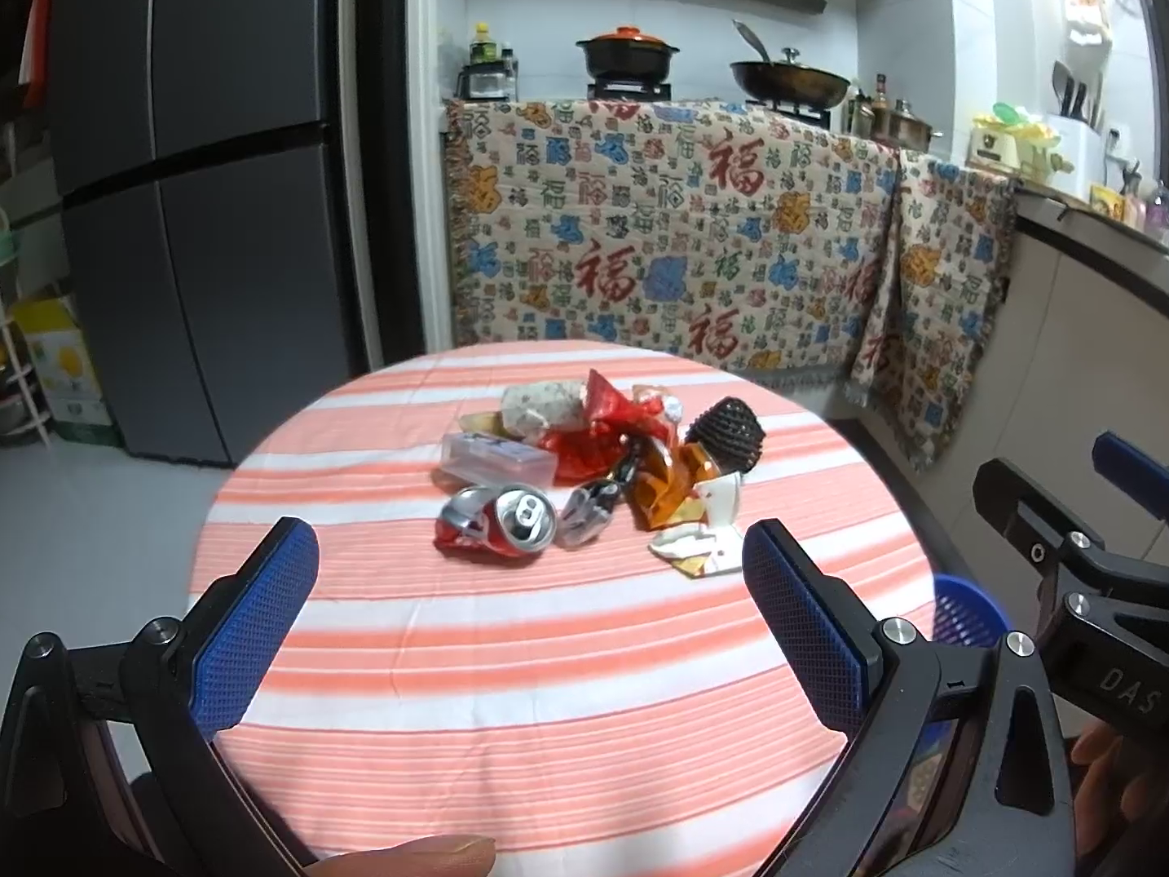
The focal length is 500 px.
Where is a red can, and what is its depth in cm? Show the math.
Position in the image: (508, 521)
Edges: (492, 551), (501, 487)
Size in the image = sqrt((501 - 492)^2 + (551 - 487)^2) = 65 px
Actual size: about 4.8 cm
Depth = focal length * actual size / size in the image = 500 * 4.8 / 65 = 36.9 cm
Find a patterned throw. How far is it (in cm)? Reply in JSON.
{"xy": [734, 237], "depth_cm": 89.6}
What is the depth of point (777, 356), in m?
1.031
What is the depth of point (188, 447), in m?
1.105
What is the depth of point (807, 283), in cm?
94.0
